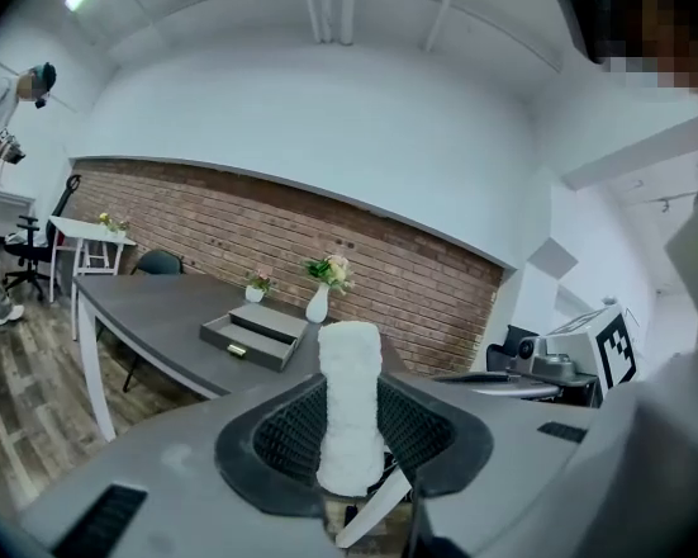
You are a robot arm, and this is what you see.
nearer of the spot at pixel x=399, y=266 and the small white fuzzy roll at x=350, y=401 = small white fuzzy roll at x=350, y=401
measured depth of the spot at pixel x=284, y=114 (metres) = 0.933
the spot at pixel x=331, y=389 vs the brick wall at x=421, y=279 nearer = spot at pixel x=331, y=389
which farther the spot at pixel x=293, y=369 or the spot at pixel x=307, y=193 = spot at pixel x=307, y=193
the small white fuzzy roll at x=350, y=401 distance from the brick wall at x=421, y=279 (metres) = 1.117
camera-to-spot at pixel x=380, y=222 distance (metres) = 1.104
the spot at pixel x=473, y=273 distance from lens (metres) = 1.133
